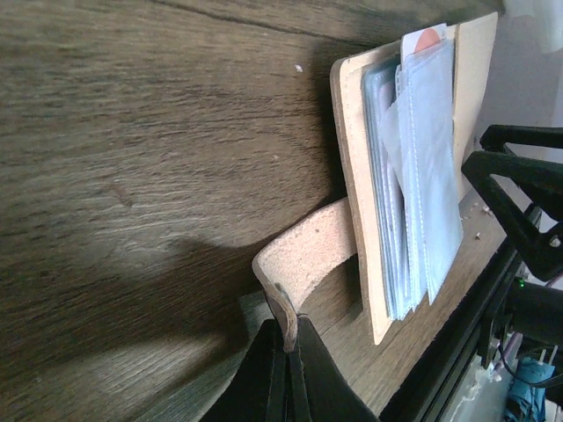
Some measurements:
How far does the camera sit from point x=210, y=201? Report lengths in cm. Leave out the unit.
7.9
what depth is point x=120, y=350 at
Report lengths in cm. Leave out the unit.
6.8
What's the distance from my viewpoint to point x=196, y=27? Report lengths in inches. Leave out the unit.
2.7
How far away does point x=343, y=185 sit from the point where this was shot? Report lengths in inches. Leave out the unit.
4.7
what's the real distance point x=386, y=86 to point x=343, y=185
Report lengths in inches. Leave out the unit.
1.3
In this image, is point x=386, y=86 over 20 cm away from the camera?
no
